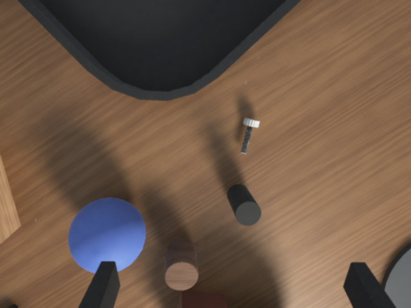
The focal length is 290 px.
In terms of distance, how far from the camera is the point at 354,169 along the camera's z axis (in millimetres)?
197

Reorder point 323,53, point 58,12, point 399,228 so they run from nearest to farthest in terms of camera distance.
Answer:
1. point 58,12
2. point 323,53
3. point 399,228

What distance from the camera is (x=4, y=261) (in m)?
0.19

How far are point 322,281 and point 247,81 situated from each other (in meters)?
0.16

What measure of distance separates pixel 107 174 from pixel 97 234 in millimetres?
45

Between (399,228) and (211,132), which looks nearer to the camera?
(211,132)

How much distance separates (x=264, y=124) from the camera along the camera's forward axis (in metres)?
0.18

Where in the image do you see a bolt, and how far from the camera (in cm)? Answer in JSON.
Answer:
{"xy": [248, 132], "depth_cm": 17.8}

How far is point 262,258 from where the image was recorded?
207 mm

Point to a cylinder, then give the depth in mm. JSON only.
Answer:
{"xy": [180, 264], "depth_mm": 170}

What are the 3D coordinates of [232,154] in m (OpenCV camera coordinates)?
(0.017, 0.000, 0.187)

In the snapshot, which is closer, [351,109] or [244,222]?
[244,222]

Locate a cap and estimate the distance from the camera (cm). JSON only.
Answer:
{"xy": [243, 205], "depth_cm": 16.3}

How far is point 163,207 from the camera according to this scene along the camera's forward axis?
191mm

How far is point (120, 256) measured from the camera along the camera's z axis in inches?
6.01

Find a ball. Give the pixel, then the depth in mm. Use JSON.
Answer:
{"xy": [107, 234], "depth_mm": 149}

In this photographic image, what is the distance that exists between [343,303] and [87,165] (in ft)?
0.70

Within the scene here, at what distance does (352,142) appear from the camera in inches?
7.57

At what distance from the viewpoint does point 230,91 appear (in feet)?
0.58

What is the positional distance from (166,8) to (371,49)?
127 millimetres

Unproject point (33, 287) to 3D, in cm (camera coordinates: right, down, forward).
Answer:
(-11.7, 9.1, 19.6)
